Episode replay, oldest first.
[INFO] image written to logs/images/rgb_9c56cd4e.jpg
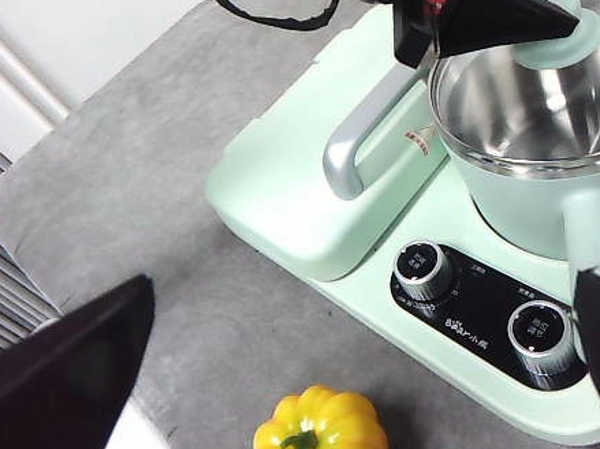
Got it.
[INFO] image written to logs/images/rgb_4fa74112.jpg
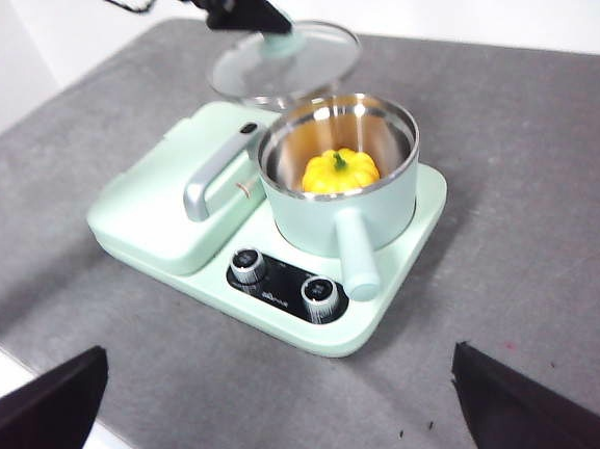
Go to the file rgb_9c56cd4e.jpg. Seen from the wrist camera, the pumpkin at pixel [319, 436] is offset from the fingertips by 0.03 metres to the left.
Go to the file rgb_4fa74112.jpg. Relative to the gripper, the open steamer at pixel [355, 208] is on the right.
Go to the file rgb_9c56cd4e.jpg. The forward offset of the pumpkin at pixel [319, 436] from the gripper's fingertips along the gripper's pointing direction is 0.17 metres.
